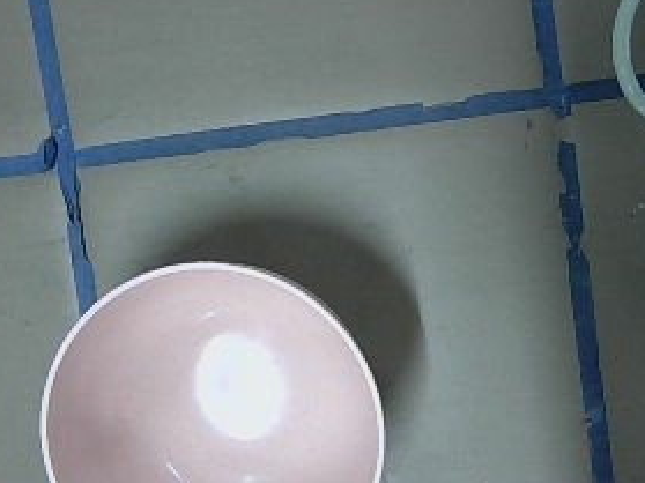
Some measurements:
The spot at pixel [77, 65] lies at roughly fifty-two centimetres from the camera.
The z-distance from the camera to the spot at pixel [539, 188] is fifty-one centimetres.
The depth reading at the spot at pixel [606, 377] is fifty-two centimetres.
